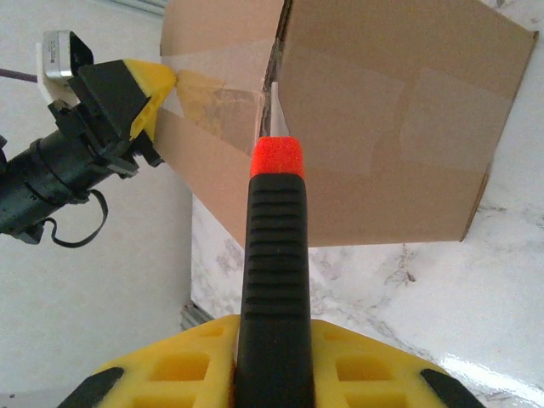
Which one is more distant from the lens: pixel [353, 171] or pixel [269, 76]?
pixel [353, 171]

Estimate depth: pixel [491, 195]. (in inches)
8.4in

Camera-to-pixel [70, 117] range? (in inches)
10.1in

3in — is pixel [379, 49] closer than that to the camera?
nope

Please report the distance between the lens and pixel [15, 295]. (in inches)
25.9in

